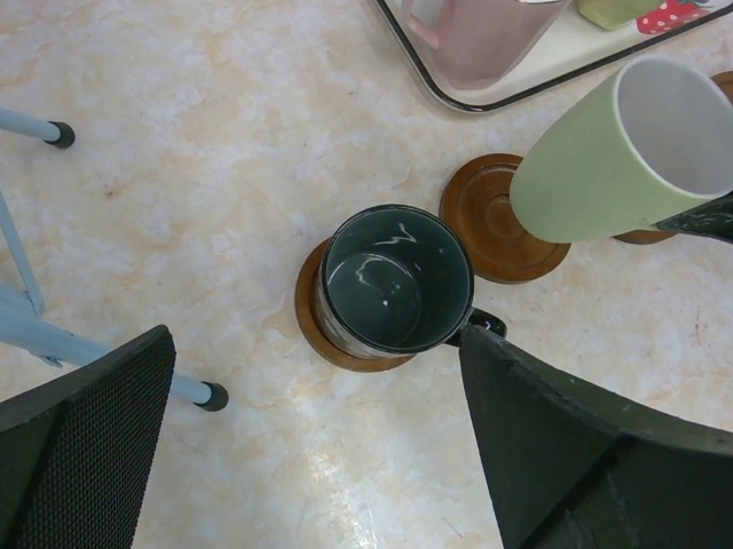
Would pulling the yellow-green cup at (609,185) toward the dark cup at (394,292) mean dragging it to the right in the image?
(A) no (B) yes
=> (A)
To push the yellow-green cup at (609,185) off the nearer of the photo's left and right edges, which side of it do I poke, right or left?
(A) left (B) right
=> (A)
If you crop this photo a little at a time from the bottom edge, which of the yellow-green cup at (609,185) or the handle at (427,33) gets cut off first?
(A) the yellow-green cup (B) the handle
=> (A)
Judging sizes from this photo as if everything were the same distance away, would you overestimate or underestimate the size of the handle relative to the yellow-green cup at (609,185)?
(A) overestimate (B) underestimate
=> (B)
